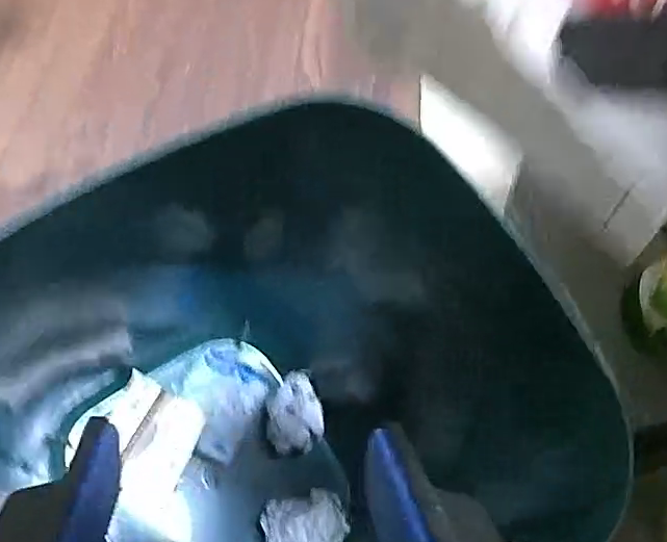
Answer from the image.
hey which is further back, the paper label at x=155, y=422 or the dark teal trash bin at x=461, y=230
=> paper label
Estimate how far from the lens the surface at x=195, y=234 is. Give it in metres. Digits only.
=> 0.329
The surface at x=68, y=416 or the surface at x=336, y=185, farther from camera?
=> surface at x=68, y=416
In terms of distance to the camera, which is greater: the surface at x=207, y=26 or the surface at x=412, y=135?
=> surface at x=207, y=26
distance from camera to the surface at x=228, y=359? Give it in metres. Digits only.
=> 0.477
Depth reading at the surface at x=171, y=541? Give it in metres. Digits only.
=> 0.419
I'm wondering how far the dark teal trash bin at x=461, y=230 is from the paper label at x=155, y=422. Give it in metres. Digits only.
=> 0.252
